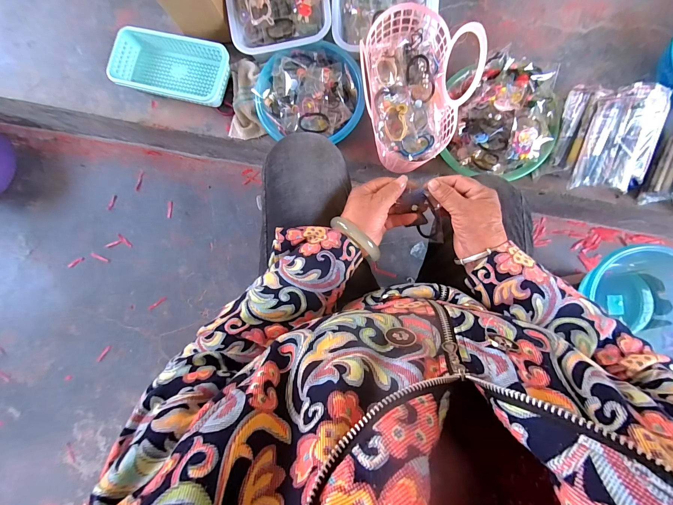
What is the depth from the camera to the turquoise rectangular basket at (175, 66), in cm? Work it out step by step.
Opposite edges: (110, 52), (229, 78)
Actual size across the line of sight ≈ 27.7 cm
Apparent size = √((229 − 110)² + (78 − 52)²) = 122 px
Focal length ≈ 300 px
Depth = focal length × actual size ÷ apparent size = 300 × 27.7 ÷ 122 = 68.1 cm
